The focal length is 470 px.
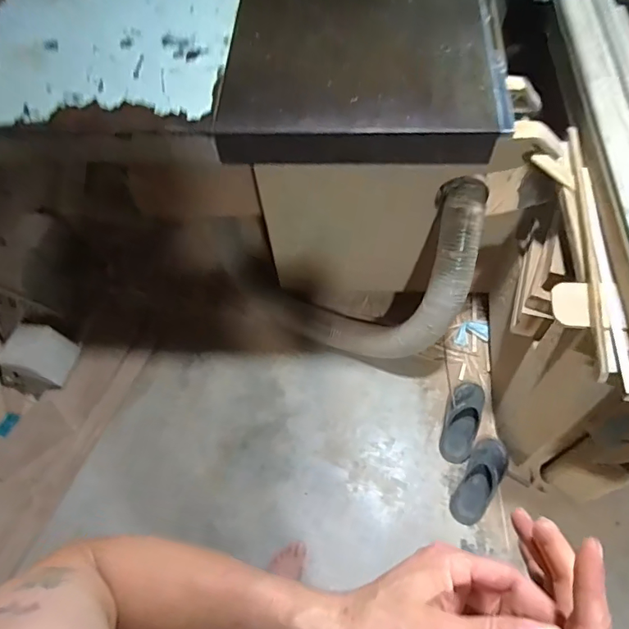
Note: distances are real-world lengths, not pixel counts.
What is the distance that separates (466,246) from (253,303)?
41.59 inches

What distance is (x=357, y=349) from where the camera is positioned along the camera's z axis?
61.19 inches

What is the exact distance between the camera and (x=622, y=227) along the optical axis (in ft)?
2.99

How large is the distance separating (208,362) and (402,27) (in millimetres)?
1167

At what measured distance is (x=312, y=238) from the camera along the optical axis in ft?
4.63

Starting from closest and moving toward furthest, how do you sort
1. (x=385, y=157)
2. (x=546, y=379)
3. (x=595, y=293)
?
(x=595, y=293)
(x=385, y=157)
(x=546, y=379)

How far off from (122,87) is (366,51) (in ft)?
1.81

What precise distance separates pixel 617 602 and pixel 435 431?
70.0 cm

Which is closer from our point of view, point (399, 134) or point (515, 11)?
point (399, 134)

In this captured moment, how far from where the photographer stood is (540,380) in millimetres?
1174

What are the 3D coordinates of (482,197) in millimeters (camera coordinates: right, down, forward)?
(455, -306, 1309)

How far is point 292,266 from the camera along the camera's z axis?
1.58 m

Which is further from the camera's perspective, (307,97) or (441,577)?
(307,97)

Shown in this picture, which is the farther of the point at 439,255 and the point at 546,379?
the point at 439,255

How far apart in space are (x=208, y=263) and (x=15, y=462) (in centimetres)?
98.6

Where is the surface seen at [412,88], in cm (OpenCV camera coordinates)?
(21.0, -46.9, 107.1)

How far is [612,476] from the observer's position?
1119 millimetres

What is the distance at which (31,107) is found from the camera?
1146 millimetres

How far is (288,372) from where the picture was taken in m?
1.67

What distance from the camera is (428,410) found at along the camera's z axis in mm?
1624

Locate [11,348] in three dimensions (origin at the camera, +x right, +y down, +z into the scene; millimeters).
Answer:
(-1084, 133, 1743)

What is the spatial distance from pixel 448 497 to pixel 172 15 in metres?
1.51

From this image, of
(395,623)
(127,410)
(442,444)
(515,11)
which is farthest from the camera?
(515,11)
